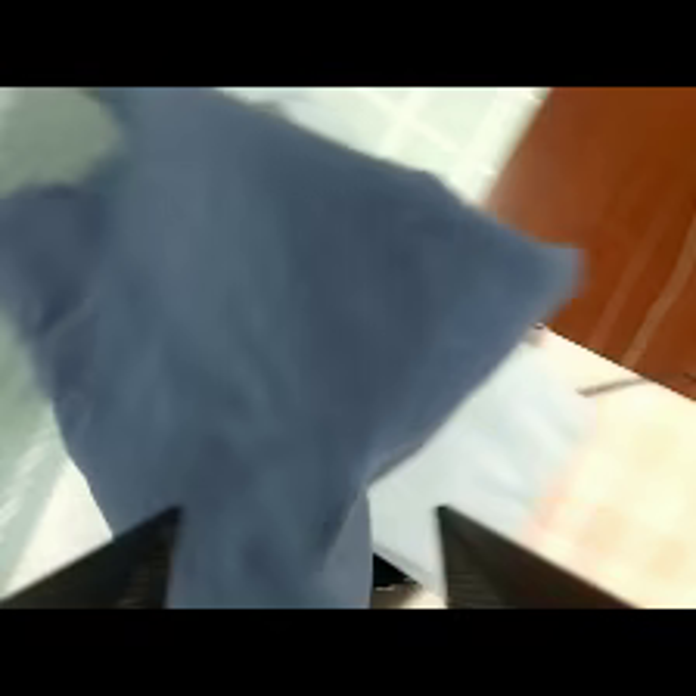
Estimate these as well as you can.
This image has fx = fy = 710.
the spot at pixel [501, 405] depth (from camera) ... 20.4 in
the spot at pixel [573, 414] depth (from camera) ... 21.1 in
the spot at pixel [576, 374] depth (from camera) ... 20.9 in
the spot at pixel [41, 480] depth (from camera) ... 17.5 in
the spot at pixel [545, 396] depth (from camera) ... 20.7 in
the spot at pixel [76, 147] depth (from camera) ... 16.4 in
